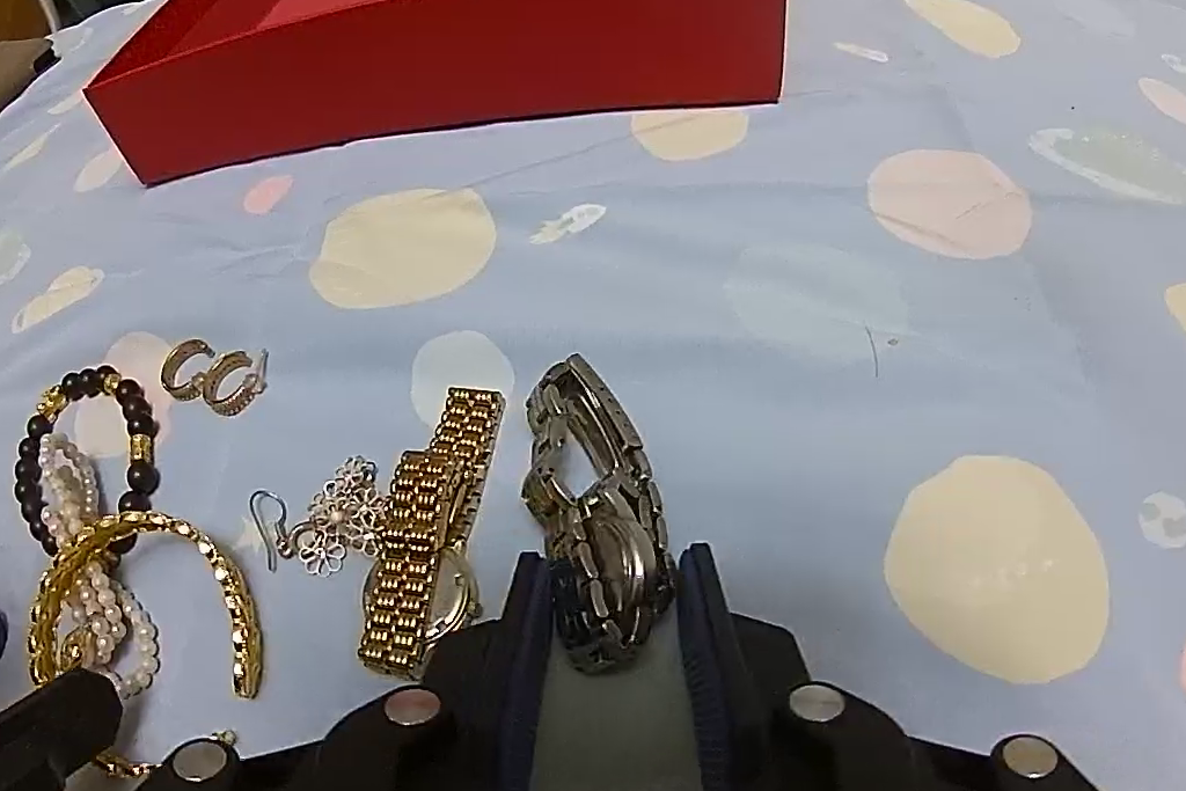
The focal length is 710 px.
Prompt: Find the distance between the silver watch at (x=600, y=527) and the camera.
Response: 12.6 centimetres from the camera.

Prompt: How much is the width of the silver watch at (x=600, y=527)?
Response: It's about 2.3 centimetres across.

